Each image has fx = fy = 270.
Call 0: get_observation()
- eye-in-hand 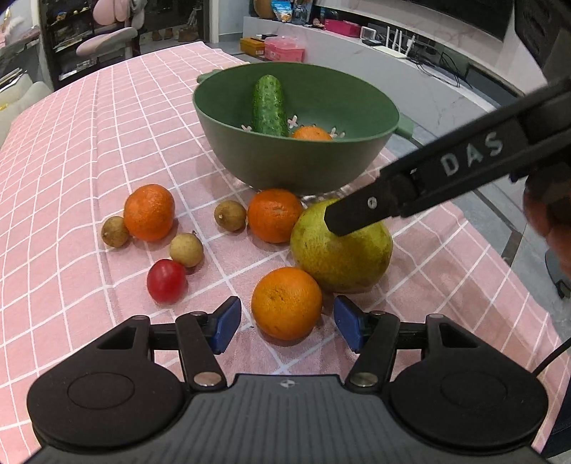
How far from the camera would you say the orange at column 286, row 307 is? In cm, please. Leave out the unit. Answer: 13.4
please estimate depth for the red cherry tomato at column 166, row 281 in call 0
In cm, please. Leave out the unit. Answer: 16.2
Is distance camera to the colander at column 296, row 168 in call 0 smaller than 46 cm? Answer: Yes
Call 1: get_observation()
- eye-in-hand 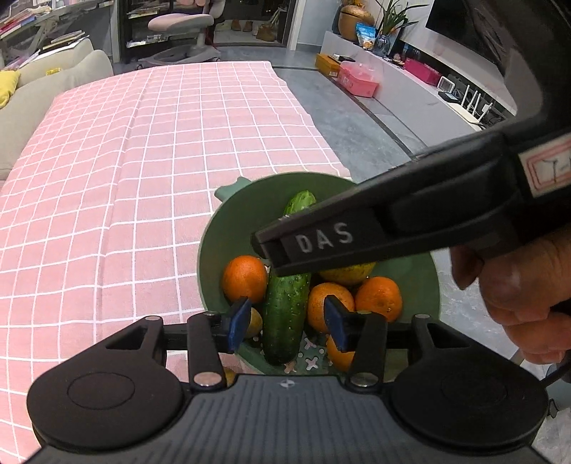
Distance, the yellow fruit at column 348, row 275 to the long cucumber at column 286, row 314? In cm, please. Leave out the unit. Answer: 6.4
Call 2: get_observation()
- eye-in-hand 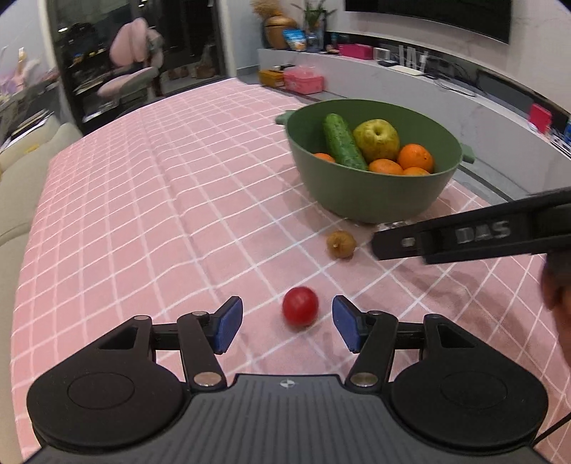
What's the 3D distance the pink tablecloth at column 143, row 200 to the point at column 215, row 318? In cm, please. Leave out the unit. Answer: 28.1
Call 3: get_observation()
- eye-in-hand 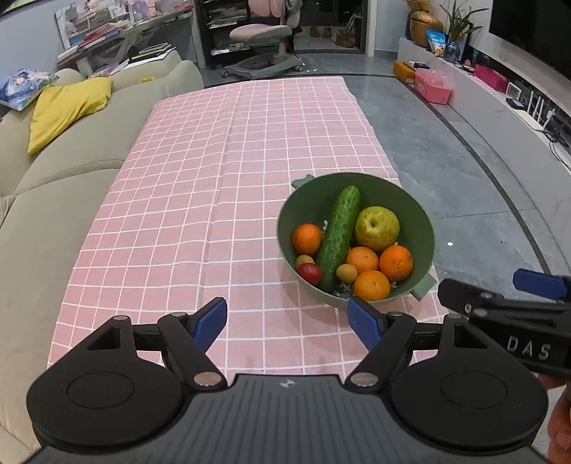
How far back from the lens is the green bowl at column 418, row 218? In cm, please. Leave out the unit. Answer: 32.3
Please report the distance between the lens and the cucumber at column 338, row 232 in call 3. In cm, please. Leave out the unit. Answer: 33.5
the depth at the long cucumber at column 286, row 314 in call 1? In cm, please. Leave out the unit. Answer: 20.4
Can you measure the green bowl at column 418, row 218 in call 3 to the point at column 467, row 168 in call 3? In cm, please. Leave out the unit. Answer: 110.6
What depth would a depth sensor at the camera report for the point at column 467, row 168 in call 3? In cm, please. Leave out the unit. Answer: 108.2
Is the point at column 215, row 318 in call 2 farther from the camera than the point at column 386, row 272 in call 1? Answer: No
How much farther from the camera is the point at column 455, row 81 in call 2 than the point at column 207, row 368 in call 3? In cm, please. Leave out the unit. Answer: 111.2
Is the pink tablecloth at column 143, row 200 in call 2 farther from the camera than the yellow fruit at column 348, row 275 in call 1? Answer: Yes
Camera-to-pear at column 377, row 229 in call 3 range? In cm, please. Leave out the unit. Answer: 32.1
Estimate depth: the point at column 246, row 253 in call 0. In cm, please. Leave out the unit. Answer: 20.3
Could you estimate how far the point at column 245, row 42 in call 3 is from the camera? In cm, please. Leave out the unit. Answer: 155.8
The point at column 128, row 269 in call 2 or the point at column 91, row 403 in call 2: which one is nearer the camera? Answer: point at column 91, row 403 in call 2
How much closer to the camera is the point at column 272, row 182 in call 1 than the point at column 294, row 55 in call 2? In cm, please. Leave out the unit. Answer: 162.9
